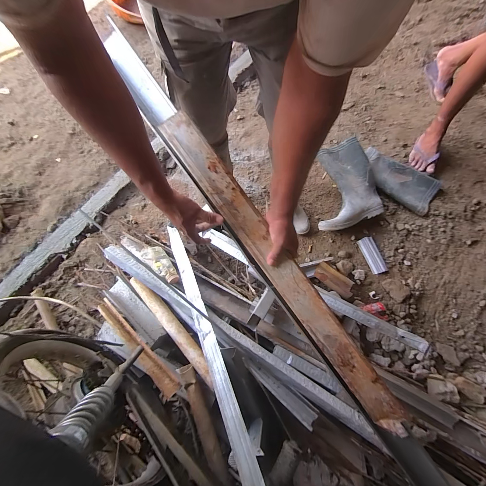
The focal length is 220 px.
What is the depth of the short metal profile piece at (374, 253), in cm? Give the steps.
Opposite edges: (363, 237), (382, 273)
Actual size ≈ 16.8 cm
Size in the image = √((382 - 363)² + (273 - 237)²) = 41 px
Depth = focal length · actual size / size in the image = 220 · 16.8 / 41 = 90.1 cm
